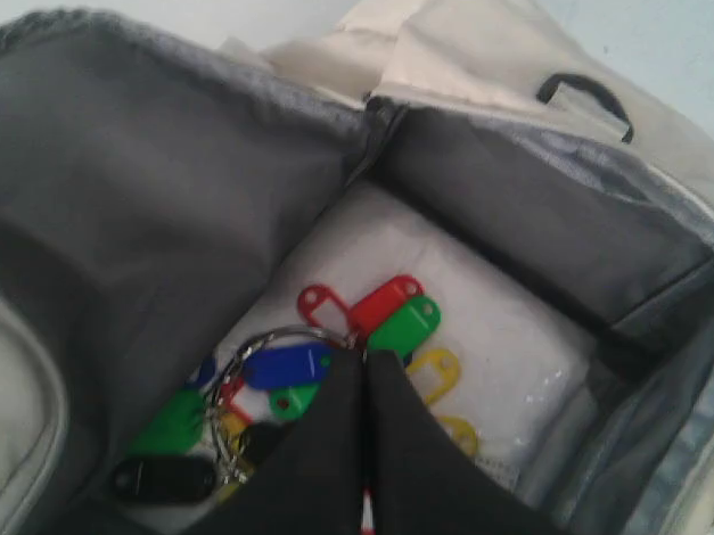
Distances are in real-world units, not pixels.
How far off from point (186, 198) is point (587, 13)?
16.43 inches

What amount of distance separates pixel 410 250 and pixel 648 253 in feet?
0.402

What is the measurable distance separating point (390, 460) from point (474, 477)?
0.011m

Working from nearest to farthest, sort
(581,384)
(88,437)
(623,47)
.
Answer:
(88,437), (581,384), (623,47)

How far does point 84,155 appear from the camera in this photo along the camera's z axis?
279 mm

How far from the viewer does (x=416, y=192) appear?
13.28 inches

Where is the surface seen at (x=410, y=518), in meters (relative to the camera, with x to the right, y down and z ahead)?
(0.006, 0.028, 0.064)

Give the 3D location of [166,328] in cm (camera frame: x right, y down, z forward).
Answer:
(-8.5, 2.7, 25.4)

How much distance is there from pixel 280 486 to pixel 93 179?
0.805 feet

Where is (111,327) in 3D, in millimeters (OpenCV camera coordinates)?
(-106, 26, 244)

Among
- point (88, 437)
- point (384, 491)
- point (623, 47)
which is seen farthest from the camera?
point (623, 47)

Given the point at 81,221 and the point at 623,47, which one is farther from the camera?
the point at 623,47

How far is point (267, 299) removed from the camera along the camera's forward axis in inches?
12.18

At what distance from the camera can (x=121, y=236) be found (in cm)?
26.5

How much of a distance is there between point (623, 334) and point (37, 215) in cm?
30.0

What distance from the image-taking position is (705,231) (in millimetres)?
241

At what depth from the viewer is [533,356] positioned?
30.6cm

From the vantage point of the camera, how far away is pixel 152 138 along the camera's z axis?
11.20 inches

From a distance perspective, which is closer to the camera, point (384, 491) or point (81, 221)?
point (384, 491)

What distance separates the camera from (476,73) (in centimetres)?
26.6

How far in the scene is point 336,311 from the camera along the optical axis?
307mm

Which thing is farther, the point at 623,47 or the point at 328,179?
the point at 623,47

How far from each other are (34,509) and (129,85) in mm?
210
